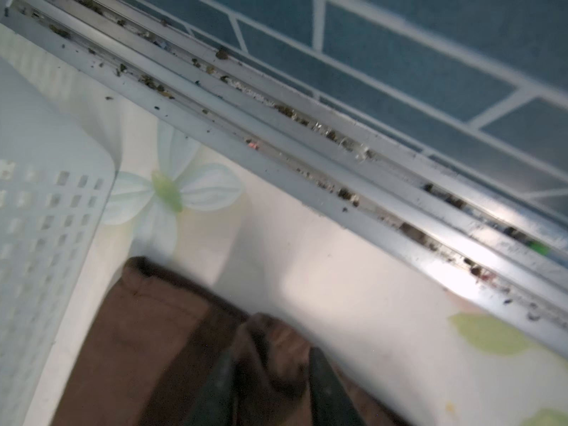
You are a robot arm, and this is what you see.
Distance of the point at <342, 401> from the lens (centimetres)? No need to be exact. 7 cm or so.
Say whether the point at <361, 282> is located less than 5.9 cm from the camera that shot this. nope
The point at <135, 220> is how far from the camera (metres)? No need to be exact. Roughly 0.16 m.
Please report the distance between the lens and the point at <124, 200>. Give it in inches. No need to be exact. Around 6 in.
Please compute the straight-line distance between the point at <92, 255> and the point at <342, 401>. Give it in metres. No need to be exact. Best guess: 0.17 m.
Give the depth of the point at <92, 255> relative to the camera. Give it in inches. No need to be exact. 6 in or so.
